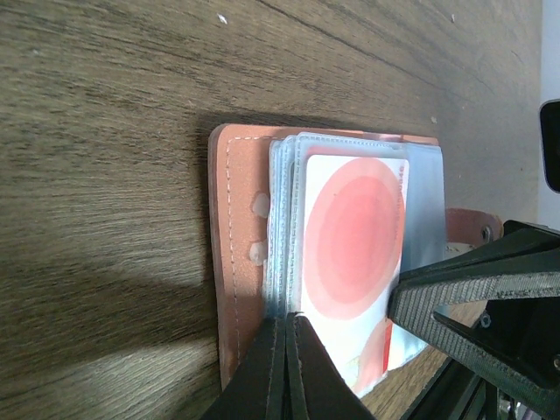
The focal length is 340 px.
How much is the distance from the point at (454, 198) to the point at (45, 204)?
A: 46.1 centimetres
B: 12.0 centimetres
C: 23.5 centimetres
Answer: C: 23.5 centimetres
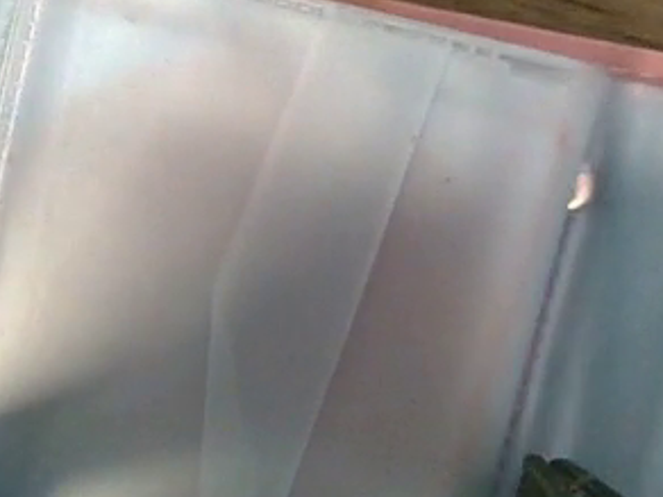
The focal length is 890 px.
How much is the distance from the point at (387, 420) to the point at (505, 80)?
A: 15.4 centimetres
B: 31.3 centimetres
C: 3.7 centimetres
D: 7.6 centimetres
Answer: C: 3.7 centimetres
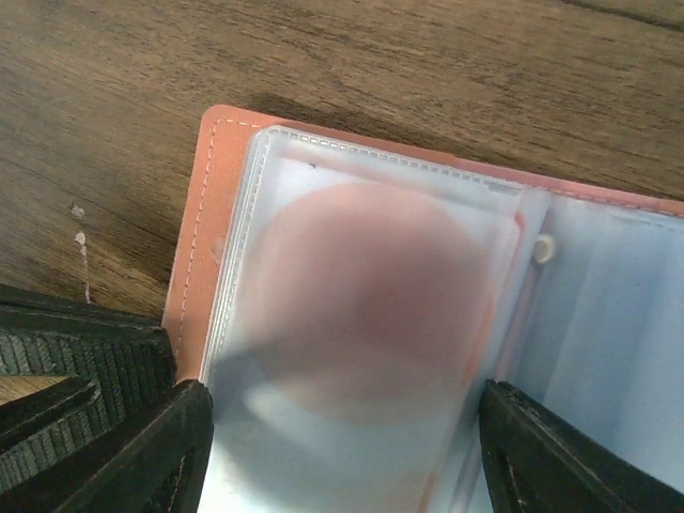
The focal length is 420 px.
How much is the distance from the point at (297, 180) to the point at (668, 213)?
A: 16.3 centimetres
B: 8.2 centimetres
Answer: B: 8.2 centimetres
